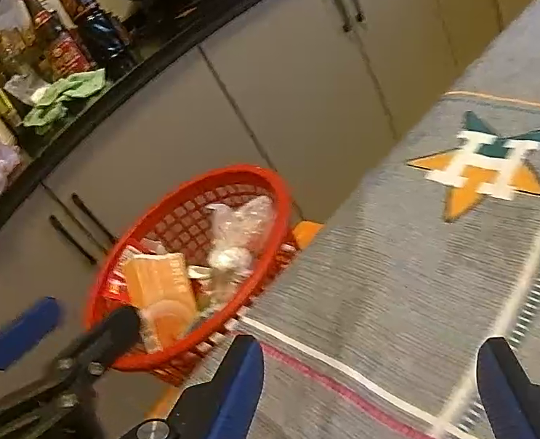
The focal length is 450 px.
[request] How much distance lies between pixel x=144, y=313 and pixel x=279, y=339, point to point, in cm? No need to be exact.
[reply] 16 cm
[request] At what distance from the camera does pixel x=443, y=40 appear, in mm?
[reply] 1264 mm
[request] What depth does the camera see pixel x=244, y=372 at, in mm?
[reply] 110 mm
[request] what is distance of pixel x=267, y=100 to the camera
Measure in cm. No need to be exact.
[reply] 95 cm
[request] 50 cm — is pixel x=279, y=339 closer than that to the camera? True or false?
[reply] true
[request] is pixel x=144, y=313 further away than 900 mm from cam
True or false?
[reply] false
